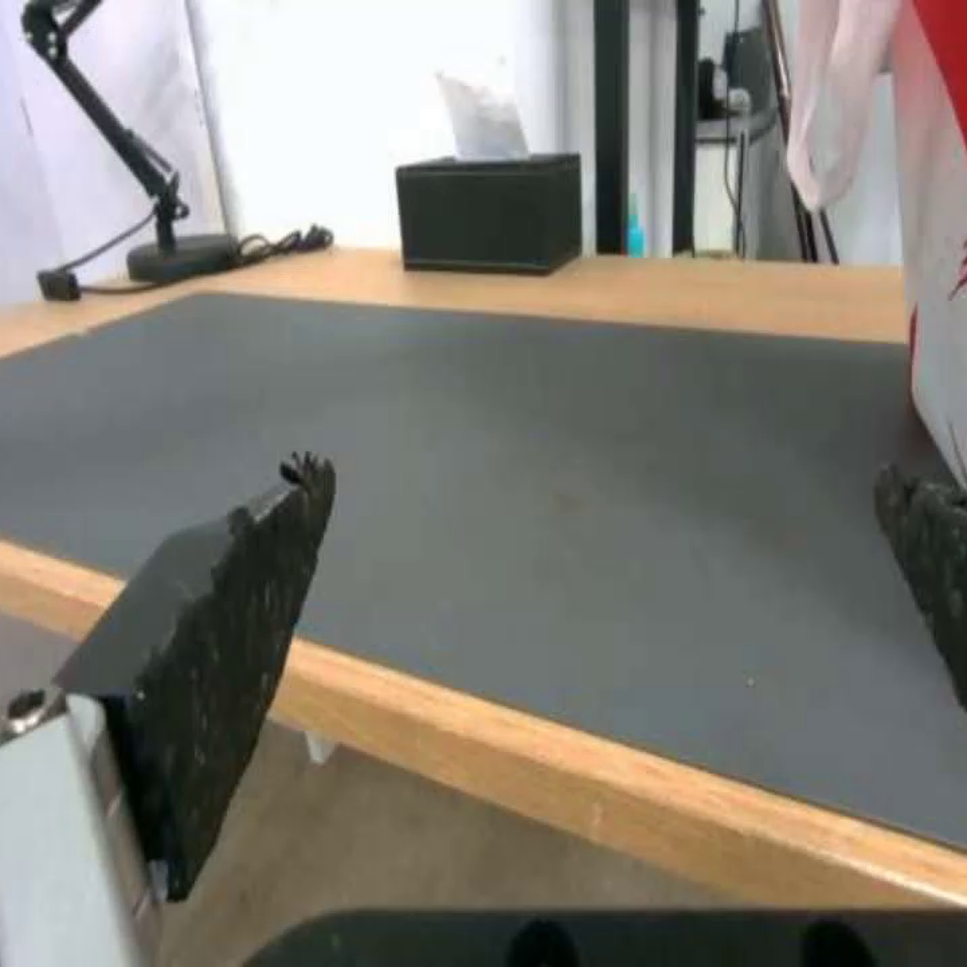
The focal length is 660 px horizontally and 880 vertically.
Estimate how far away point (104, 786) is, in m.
0.067
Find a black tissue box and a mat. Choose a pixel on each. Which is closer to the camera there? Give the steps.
Black tissue box: at (489, 211), depth ≈ 77.0 cm
Mat: at (509, 445), depth ≈ 42.8 cm
Compare the depths: 42.8 < 77.0
Closer: mat
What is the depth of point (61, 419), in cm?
51.1
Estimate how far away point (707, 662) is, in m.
0.267
